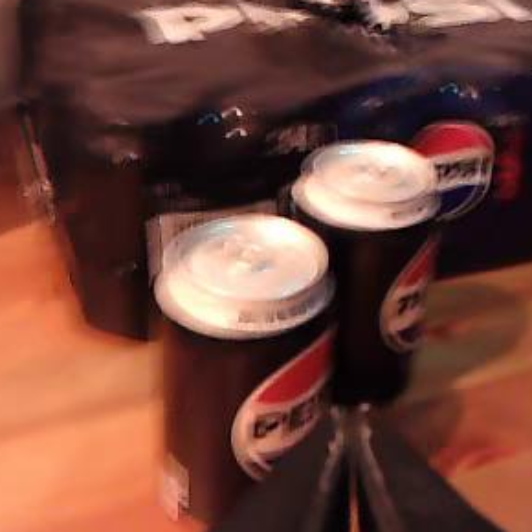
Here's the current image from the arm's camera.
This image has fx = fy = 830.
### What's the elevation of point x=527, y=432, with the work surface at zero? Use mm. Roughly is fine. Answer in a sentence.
Point x=527, y=432 is 0 mm above the work surface.

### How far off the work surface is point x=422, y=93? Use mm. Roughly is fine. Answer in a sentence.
Point x=422, y=93 is 116 mm above the work surface.

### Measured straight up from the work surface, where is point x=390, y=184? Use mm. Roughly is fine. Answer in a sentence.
Relative to the work surface, the height of point x=390, y=184 is 114 mm.

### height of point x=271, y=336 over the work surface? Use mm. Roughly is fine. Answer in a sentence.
Measured up from the work surface, point x=271, y=336 is at 102 mm.

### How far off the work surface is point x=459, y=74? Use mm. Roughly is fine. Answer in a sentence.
Measured up from the work surface, point x=459, y=74 is at 119 mm.

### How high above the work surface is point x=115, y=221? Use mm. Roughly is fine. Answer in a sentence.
Measured up from the work surface, point x=115, y=221 is at 70 mm.

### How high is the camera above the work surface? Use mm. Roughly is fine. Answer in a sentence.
The lens's height over the work surface is 274 mm.

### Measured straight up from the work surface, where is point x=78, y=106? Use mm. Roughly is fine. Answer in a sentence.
Measured up from the work surface, point x=78, y=106 is at 112 mm.

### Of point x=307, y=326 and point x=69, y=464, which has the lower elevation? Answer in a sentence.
Of point x=307, y=326 and point x=69, y=464, point x=69, y=464 is lower.

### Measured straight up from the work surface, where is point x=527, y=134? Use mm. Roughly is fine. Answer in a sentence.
Measured up from the work surface, point x=527, y=134 is at 88 mm.

